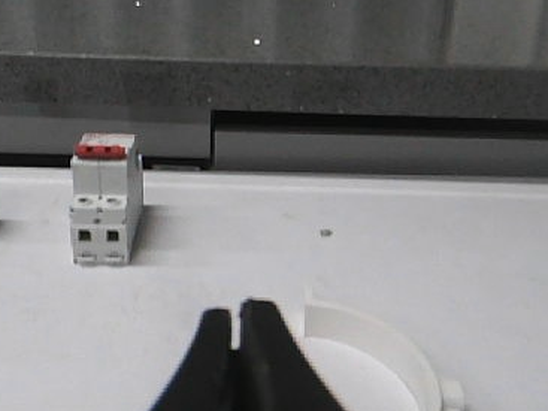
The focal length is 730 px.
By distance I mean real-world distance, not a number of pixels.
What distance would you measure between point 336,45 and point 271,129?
8.4cm

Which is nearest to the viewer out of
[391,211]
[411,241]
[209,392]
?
[209,392]

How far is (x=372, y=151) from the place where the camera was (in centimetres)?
59.3

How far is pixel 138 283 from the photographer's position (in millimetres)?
457

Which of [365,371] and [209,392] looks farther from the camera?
[365,371]

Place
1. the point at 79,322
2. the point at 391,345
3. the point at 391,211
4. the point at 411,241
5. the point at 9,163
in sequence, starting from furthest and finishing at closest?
the point at 9,163 → the point at 391,211 → the point at 411,241 → the point at 79,322 → the point at 391,345

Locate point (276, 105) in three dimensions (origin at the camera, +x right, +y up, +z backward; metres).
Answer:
(0.002, 0.076, -0.553)

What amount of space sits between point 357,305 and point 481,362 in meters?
0.077

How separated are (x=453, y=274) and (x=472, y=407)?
118mm

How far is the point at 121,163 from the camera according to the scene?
1.485ft

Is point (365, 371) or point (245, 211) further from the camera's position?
point (245, 211)

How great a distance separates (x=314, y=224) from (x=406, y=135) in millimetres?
119

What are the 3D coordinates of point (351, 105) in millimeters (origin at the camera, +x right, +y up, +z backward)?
(58, 75, -554)

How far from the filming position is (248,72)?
0.540m

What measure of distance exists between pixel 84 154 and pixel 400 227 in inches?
8.93

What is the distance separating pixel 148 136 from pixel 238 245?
13.8 centimetres

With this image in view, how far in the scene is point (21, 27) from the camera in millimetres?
588

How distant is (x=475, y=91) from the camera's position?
550 millimetres

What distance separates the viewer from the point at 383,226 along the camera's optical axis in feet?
1.737

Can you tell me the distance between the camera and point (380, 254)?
1.629 ft

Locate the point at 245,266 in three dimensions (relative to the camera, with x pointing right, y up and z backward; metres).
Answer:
(-0.018, -0.039, -0.477)

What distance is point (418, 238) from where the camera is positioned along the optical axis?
0.517 m

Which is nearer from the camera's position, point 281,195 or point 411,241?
point 411,241
